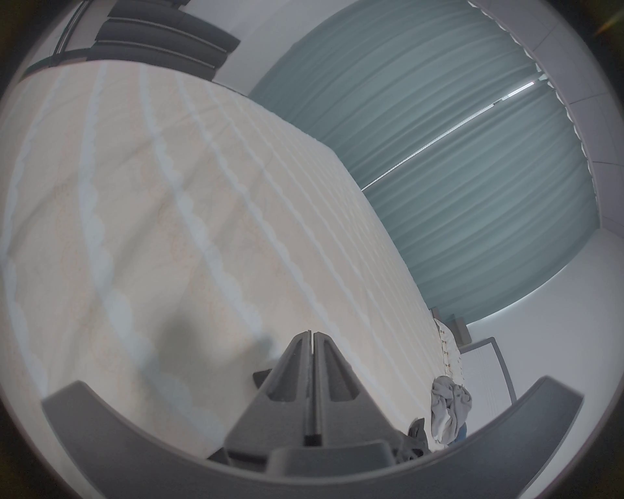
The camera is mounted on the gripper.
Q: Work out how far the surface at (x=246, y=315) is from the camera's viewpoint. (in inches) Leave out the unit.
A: 4.8
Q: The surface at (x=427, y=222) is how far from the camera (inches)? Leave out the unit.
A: 46.0
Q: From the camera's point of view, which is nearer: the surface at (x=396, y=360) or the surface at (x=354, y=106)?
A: surface at (x=396, y=360)
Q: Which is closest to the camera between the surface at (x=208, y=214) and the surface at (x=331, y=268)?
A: surface at (x=208, y=214)
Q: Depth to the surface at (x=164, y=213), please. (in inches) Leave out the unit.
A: 4.1
